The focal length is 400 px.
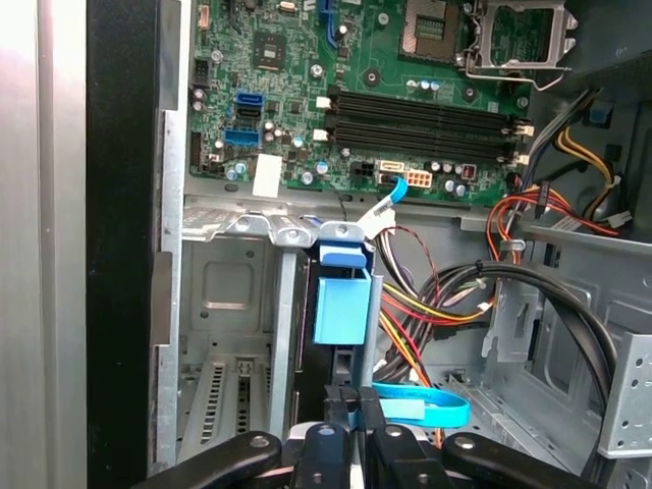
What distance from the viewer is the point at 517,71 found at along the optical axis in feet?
0.94

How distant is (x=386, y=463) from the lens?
9.7cm

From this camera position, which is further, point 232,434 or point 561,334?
point 561,334

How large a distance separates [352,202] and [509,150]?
12.1cm

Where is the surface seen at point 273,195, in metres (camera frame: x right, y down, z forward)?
(-0.029, -0.031, 0.226)

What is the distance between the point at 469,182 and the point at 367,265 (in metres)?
0.18

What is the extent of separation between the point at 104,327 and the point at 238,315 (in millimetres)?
184

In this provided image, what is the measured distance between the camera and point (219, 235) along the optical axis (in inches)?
11.68

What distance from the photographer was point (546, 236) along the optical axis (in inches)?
10.84

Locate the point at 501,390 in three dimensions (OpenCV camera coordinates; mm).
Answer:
(141, 113, 320)

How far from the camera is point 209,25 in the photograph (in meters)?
0.26

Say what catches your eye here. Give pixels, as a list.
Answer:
- blue data cable (418,408)

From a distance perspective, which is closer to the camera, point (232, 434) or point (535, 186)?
point (232, 434)

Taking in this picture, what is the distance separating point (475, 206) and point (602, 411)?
16.7cm

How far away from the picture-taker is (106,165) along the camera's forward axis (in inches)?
4.63

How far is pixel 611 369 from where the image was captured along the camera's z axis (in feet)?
0.69

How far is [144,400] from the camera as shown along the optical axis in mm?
131
